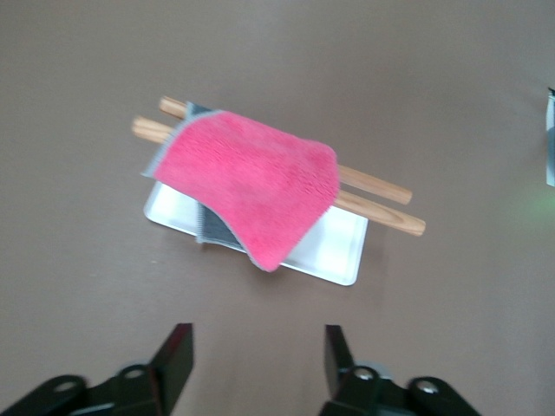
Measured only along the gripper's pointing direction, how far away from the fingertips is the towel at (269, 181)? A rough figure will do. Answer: 0.10 m.
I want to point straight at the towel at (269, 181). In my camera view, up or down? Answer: Up.
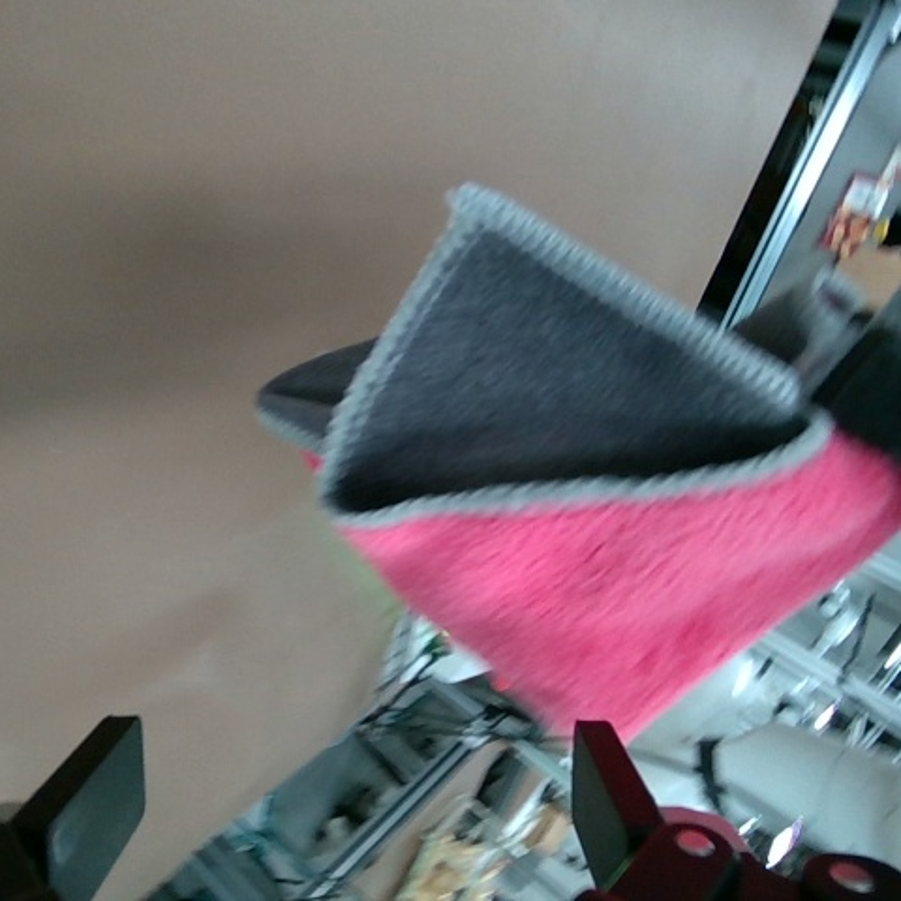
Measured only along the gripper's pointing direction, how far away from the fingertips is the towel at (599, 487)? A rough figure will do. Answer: 0.04 m.
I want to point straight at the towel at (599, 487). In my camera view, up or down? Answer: Up.
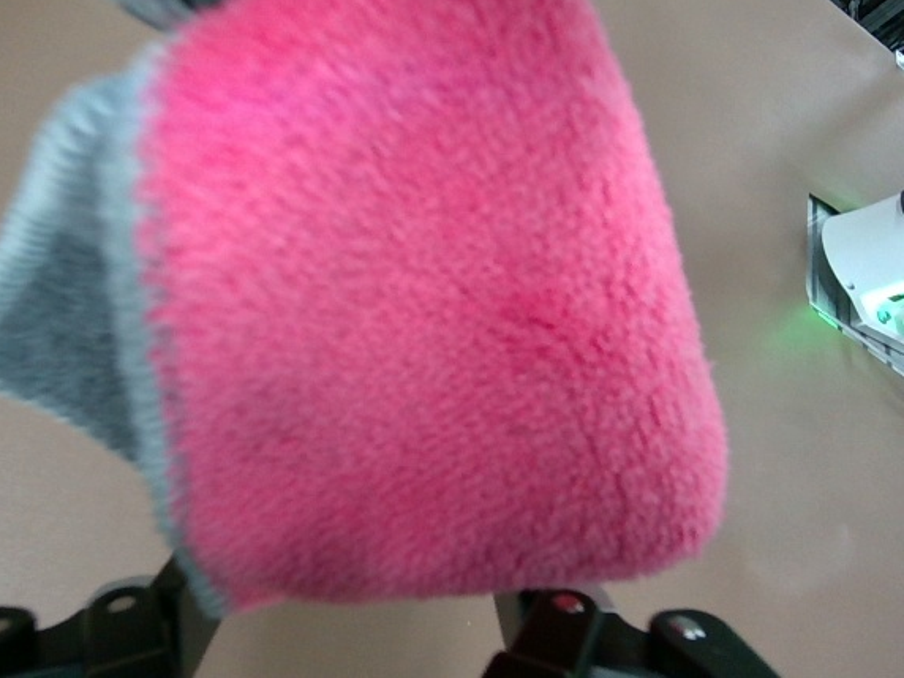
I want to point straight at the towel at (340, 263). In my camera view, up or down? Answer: Up.
